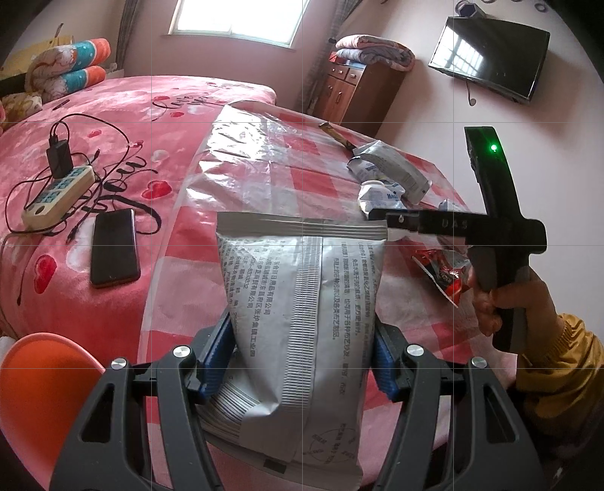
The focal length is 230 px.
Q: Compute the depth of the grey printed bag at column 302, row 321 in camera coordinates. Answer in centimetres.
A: 9 cm
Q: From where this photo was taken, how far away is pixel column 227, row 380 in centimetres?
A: 8 cm
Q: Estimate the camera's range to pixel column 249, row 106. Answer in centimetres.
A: 41 cm
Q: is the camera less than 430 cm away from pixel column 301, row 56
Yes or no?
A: Yes
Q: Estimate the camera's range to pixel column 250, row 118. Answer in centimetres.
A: 37 cm
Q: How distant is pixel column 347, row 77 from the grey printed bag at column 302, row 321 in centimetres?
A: 195 cm
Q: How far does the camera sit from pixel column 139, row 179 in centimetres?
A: 33 cm
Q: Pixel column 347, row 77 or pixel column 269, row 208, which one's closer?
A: Pixel column 269, row 208
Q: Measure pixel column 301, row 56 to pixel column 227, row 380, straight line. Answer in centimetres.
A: 276 cm
